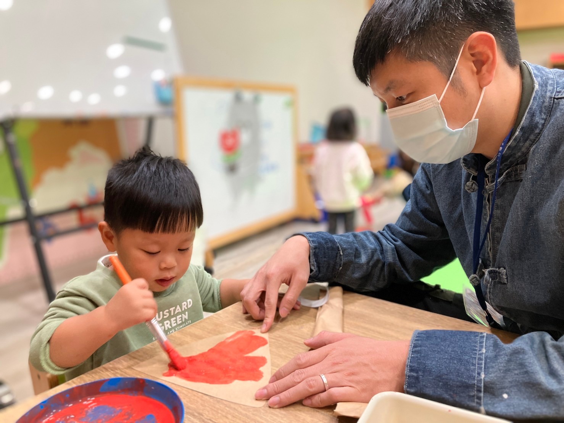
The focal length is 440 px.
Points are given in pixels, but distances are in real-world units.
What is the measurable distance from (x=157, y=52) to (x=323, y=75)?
2301 millimetres

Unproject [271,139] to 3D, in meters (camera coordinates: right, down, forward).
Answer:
(-0.09, -0.60, 3.71)

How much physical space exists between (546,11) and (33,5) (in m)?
2.77

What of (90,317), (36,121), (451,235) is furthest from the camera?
(36,121)

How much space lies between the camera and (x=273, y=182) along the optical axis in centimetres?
382

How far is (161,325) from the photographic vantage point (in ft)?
2.81

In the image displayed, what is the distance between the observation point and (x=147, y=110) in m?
2.87

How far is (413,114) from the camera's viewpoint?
0.78 metres

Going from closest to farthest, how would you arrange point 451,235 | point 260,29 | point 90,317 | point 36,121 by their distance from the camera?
point 90,317 → point 451,235 → point 36,121 → point 260,29

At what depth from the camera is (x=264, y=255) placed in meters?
1.10

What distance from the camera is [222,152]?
3.17 m

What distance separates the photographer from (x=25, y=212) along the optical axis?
2254 millimetres

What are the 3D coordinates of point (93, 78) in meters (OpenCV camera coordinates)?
(-1.11, -0.79, 2.61)

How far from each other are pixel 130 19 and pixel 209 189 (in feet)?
4.00

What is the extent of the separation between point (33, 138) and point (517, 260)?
121 inches

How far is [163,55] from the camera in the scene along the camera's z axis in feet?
10.2

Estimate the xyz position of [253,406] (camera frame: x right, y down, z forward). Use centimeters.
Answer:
(-4, 25, 58)

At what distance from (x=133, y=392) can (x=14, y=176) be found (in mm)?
2305

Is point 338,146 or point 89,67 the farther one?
point 338,146

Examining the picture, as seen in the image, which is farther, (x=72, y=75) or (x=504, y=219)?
(x=72, y=75)

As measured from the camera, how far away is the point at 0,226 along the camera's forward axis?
2553 millimetres

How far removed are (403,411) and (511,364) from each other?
153 millimetres
